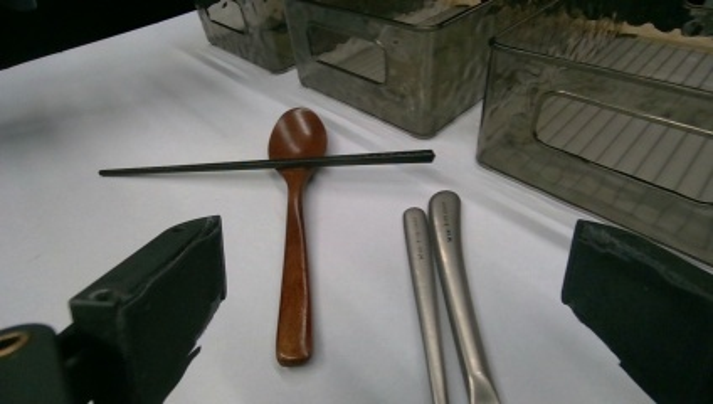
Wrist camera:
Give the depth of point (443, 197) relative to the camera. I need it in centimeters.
From the lens, point (443, 197) is about 20.8 cm away.

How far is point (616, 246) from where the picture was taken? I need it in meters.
Along the camera's viewing axis, point (616, 246) is 0.071 m out.

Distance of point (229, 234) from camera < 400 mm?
Yes

